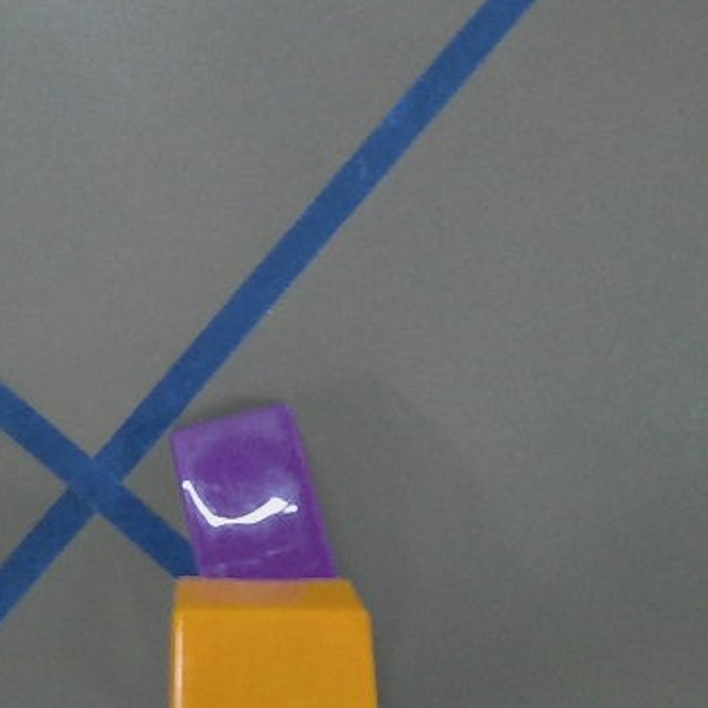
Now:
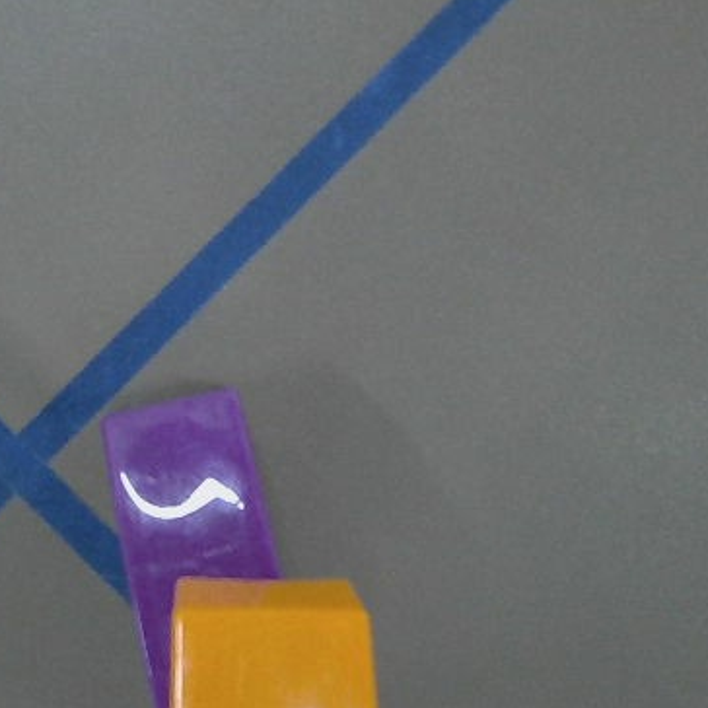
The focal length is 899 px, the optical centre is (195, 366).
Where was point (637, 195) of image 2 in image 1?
[640, 198]
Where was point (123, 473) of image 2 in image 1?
[191, 485]
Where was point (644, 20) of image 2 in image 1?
[635, 38]
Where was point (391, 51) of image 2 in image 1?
[405, 86]
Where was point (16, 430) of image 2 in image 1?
[92, 454]
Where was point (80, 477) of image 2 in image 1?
[153, 492]
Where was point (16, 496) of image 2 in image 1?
[97, 514]
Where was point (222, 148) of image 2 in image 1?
[258, 186]
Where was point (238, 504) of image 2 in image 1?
[294, 507]
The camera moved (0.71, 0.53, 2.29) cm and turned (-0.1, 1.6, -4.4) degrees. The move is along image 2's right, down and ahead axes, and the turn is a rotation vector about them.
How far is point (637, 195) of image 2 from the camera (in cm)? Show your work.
Same point in image 1: (640, 198)
Lens distortion: small
Corrected for the turn = (640, 198) rotated by (0.1, -1.6, 4.4) degrees = (621, 232)
Shift in y = 232 - 195 = 37 px
Pixels from centre = 232 - 366 = -134 px
Depth = (focal length * move down - pixels from centre * move ahead) / shift = (899 * 0.53 - (-134) * 2.29) / 37 = (476.47 - (-306.86)) / 37 = 783.33 / 37 = 21.2 cm
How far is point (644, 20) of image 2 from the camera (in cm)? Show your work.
Same point in image 1: (635, 38)
Lens distortion: small
Corrected for the turn = (635, 38) rotated by (0.1, -1.6, 4.4) degrees = (628, 74)
Shift in y = 74 - 20 = 54 px
Pixels from centre = 74 - 366 = -292 px
Depth = (focal length * move down - pixels from centre * move ahead) / shift = (899 * 0.53 - (-292) * 2.29) / 54 = (476.47 - (-668.68)) / 54 = 1145.15 / 54 = 21.2 cm
